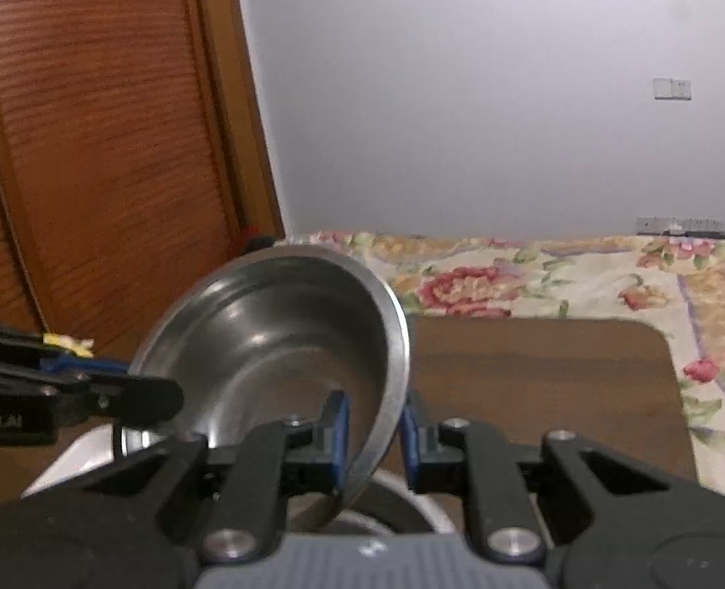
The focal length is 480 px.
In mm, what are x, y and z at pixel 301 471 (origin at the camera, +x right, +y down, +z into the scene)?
(-13, 38, 99)

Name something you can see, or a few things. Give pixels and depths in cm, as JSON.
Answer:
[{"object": "slatted wardrobe", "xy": [78, 121], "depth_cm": 91.1}]

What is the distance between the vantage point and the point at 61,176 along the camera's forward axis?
89.0cm

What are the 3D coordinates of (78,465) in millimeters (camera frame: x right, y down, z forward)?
(-252, 151, 354)

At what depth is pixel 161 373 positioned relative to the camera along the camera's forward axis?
0.601 feet

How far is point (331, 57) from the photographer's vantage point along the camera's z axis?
2.05 meters

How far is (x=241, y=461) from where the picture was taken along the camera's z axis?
0.09 metres

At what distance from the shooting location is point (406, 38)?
1.88 meters

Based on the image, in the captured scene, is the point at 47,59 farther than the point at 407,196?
No

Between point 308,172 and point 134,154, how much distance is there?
4.440 ft

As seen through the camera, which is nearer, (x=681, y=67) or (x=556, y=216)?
(x=681, y=67)

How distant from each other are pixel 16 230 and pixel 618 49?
2.06 m

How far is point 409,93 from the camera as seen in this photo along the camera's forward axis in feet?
6.53

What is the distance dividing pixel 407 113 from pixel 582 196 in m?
0.85

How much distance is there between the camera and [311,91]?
217.1 cm

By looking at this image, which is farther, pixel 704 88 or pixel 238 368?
pixel 704 88

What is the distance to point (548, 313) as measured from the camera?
3.269 ft

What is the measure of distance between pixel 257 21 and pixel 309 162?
0.80 meters
